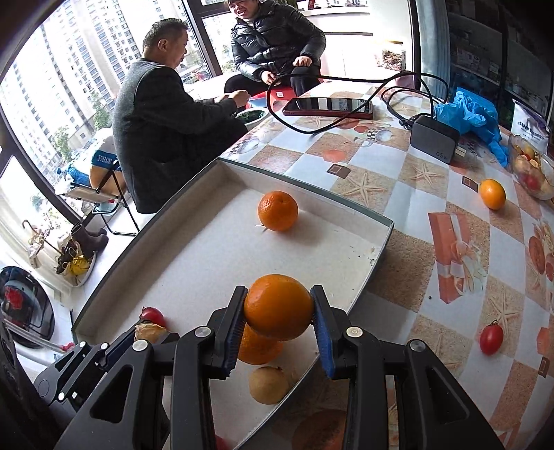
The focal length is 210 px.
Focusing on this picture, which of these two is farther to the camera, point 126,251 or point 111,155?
point 111,155

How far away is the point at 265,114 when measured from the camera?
3.163ft

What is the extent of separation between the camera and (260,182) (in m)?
0.217

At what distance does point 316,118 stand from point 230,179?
0.189 meters

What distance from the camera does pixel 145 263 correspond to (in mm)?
205

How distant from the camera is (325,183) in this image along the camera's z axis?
0.727 feet

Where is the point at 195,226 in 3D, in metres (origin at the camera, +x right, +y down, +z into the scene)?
(-0.093, -0.011, 0.224)

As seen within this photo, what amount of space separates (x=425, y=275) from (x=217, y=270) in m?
0.180

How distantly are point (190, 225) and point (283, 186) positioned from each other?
0.372 feet

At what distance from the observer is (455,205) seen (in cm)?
16.8

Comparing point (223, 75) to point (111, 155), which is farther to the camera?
point (223, 75)

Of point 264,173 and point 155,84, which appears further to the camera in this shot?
point 155,84

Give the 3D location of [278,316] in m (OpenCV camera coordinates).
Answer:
(0.000, 0.037, 0.093)

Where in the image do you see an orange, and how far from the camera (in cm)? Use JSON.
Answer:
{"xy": [279, 306], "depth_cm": 9.4}

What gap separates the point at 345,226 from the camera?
0.179 metres

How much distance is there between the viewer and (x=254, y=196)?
0.229 metres

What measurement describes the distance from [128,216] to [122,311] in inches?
54.98

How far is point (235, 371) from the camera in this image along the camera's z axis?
0.133 metres
